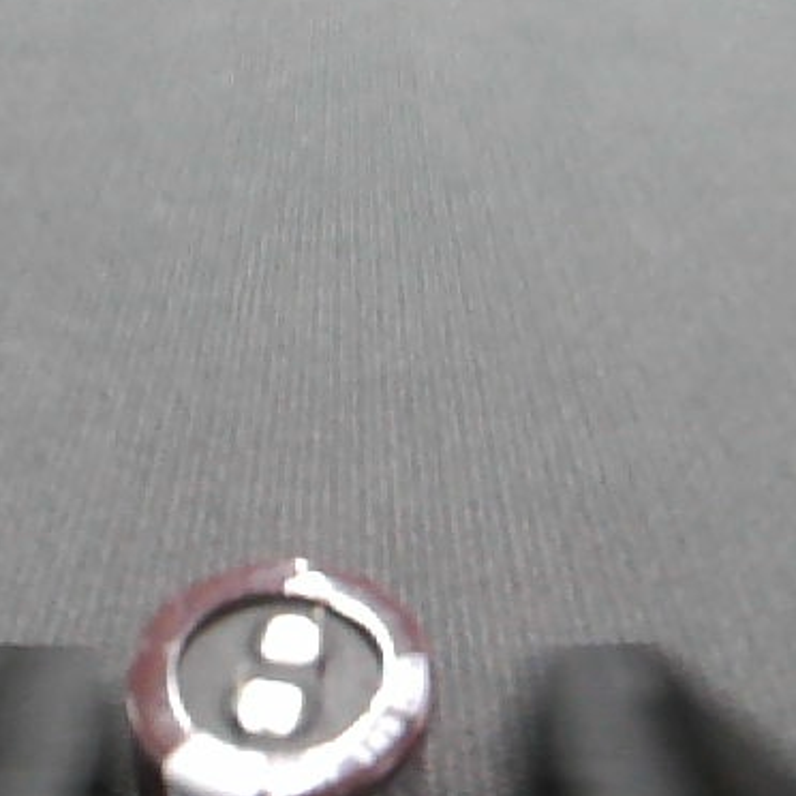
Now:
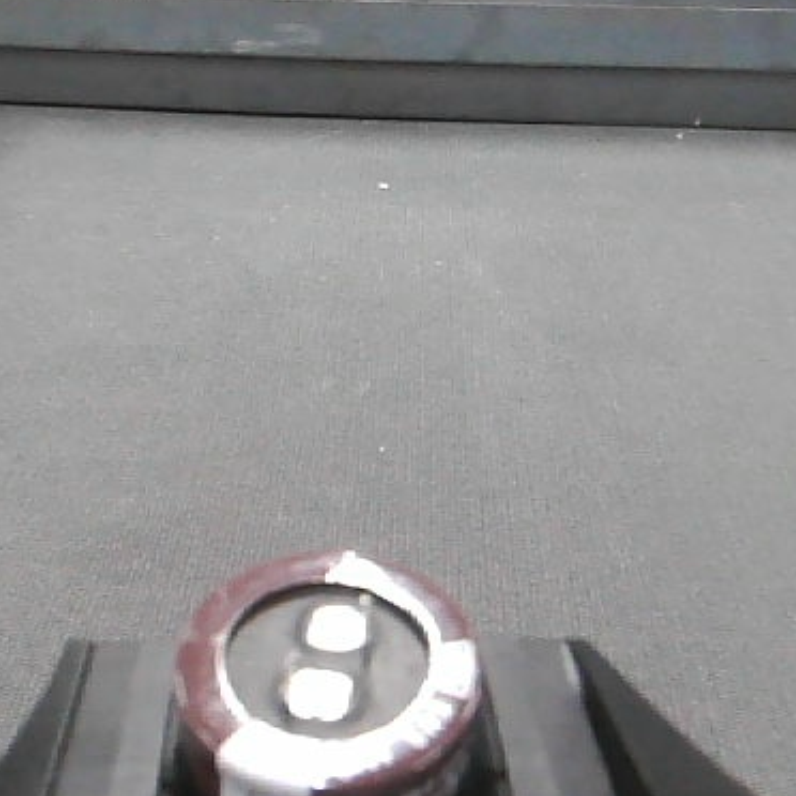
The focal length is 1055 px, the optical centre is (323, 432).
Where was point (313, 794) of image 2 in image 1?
moved
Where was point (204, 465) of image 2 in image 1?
[55, 154]
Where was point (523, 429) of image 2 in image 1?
[502, 122]
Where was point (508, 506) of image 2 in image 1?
[492, 197]
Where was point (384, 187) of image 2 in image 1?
out of view
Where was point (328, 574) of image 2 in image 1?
moved
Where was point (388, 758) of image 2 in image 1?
moved
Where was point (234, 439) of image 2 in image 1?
[101, 129]
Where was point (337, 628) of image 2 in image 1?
moved
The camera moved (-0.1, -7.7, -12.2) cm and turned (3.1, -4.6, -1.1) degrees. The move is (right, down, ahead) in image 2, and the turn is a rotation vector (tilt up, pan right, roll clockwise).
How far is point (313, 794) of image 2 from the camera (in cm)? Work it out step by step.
Same point in image 1: it moved, so can't triangulate
Estimated depth ≈ 9.0 cm
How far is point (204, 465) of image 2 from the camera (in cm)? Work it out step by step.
Same point in image 1: (55, 154)
Lens distortion: small
Corrected for the turn = (55, 154) rotated by (-3.1, 4.6, 1.1) degrees = (151, 214)
Parallax in y = 214 - 465 = -251 px
Pixels from centre = 214 - 432 = -218 px
Depth = (focal length × move down - pixels from centre × move ahead) / parallax = (1055 × (-7.7) - (-218) × (-12.2)) / (-251) = (-8123.5 - 2659.6) / (-251) = -10783.1 / (-251) = 43.0 cm
